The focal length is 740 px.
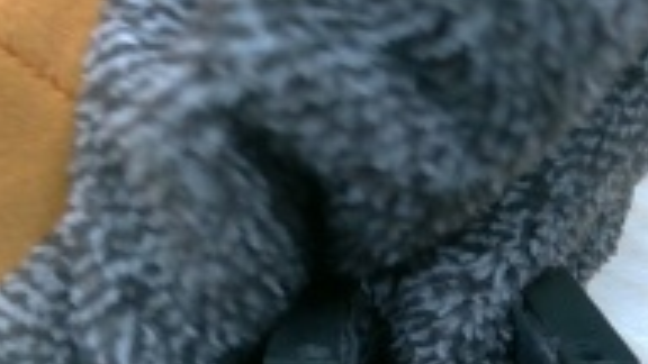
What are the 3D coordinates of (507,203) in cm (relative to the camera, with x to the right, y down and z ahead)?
(2.1, 0.3, 8.3)

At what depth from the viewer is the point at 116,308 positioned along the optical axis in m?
0.082

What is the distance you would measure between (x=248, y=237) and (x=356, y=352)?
0.057 ft

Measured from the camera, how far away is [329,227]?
82mm

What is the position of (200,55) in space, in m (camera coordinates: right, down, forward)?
(-0.012, -0.012, 0.073)

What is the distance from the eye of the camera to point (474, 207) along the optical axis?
80mm

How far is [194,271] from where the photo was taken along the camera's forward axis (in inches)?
3.14

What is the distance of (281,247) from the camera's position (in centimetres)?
8.0

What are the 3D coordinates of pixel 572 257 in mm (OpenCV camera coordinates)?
(33, 10, 95)

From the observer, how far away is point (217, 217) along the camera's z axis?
0.077 meters

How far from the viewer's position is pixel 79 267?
0.084 meters

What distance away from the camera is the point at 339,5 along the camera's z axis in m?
0.069

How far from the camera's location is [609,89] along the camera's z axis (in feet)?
0.270

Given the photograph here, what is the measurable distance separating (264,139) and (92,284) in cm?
2.7

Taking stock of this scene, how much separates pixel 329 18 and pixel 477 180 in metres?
0.023
